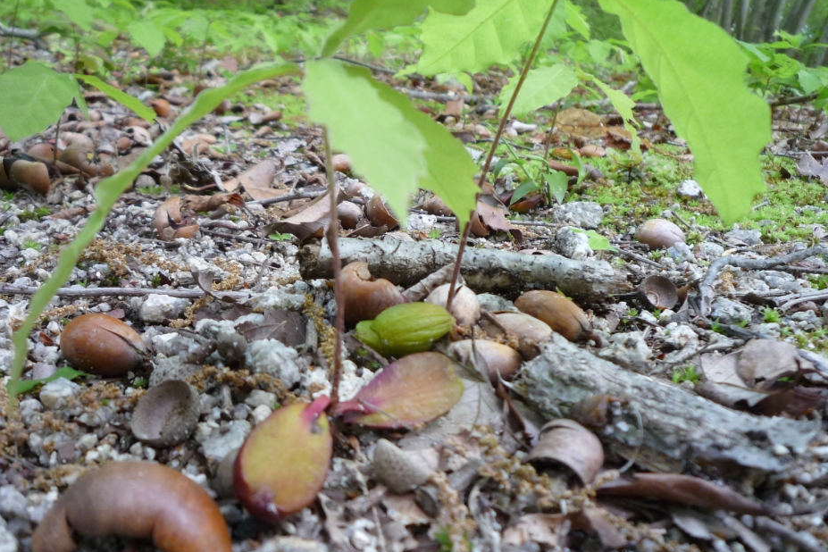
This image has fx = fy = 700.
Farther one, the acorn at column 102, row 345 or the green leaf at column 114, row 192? It would be the acorn.
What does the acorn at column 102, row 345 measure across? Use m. Somewhere near 0.015 metres.
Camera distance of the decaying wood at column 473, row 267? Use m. The decaying wood at column 473, row 267 sits about 0.202 metres away.
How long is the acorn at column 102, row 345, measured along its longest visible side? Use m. Somewhere around 0.022 metres.
